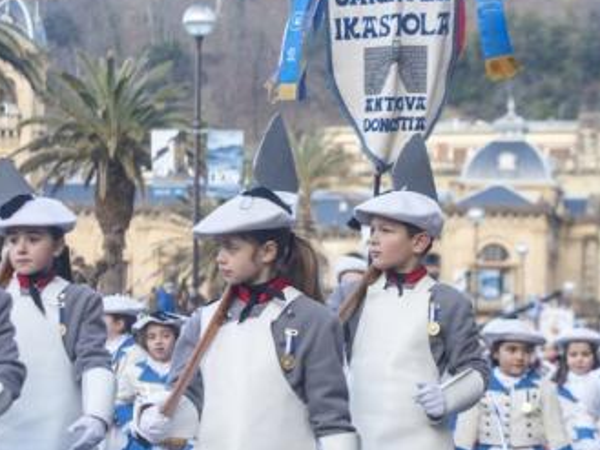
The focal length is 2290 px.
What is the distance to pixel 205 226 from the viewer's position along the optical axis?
826 cm

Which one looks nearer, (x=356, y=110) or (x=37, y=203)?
(x=37, y=203)

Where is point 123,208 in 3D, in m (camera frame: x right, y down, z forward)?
(-3.24, -0.30, 41.97)

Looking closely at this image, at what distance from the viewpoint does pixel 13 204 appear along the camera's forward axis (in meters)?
9.81

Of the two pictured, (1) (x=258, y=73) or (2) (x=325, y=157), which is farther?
(1) (x=258, y=73)

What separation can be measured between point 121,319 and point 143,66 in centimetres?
2775

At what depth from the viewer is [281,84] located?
13629 millimetres

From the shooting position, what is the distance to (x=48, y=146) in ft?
140

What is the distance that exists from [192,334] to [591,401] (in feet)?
24.7

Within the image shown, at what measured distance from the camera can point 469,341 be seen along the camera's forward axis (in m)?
10.1

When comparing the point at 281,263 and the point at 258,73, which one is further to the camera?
the point at 258,73

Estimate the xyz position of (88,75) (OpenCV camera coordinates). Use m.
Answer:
(-4.00, -2.83, 43.38)

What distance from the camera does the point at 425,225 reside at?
10.1m

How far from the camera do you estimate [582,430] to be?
52.4 ft

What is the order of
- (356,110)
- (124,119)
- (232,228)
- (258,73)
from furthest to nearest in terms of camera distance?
1. (258,73)
2. (124,119)
3. (356,110)
4. (232,228)

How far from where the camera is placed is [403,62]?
13666 millimetres

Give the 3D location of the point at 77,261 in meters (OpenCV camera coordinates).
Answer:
(-2.08, 0.34, 21.48)

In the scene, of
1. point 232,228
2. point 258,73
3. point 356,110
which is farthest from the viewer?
point 258,73

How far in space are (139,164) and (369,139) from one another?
29574 mm

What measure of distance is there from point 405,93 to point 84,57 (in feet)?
98.7

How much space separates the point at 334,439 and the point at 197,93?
90.0 ft

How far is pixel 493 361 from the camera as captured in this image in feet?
51.0

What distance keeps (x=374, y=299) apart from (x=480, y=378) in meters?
0.62
